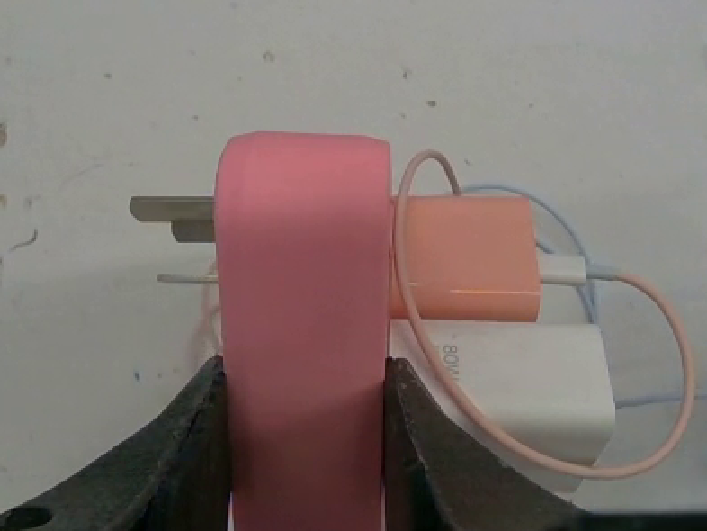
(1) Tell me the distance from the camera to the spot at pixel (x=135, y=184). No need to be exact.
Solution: about 38 cm
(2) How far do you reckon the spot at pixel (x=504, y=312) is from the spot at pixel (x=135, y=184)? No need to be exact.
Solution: about 25 cm
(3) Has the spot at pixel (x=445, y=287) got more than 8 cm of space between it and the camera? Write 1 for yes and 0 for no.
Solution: 1
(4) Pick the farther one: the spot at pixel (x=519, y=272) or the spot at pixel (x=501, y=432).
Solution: the spot at pixel (x=519, y=272)
